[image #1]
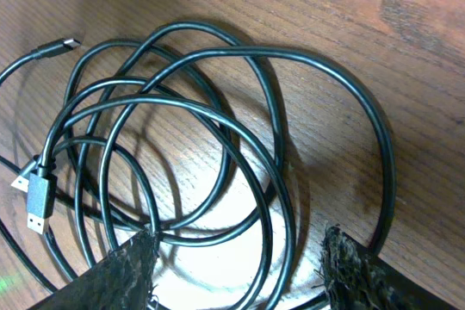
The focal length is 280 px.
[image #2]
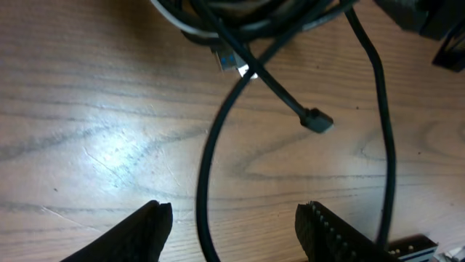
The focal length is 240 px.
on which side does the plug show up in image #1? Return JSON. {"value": "left"}
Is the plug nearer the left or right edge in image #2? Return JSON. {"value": "right"}
